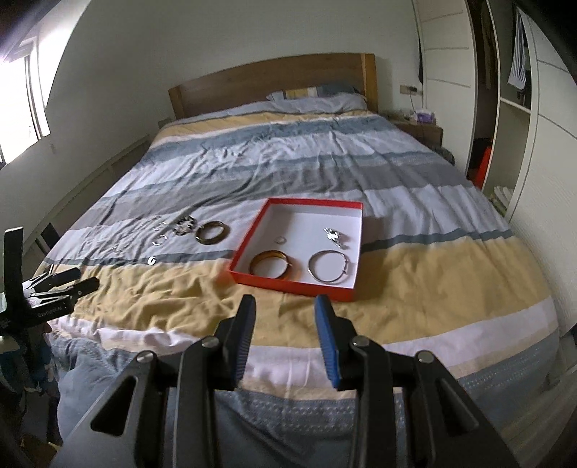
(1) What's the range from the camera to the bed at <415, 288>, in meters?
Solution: That's 0.298 m.
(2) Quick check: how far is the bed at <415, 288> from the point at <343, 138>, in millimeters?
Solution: Looks like 777 mm.
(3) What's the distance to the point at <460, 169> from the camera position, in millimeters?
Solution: Roughly 1181 mm.
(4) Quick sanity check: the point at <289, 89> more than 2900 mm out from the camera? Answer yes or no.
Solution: no
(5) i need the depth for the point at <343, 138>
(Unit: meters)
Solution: Depth: 0.867 m.
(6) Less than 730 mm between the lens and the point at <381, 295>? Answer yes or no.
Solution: yes
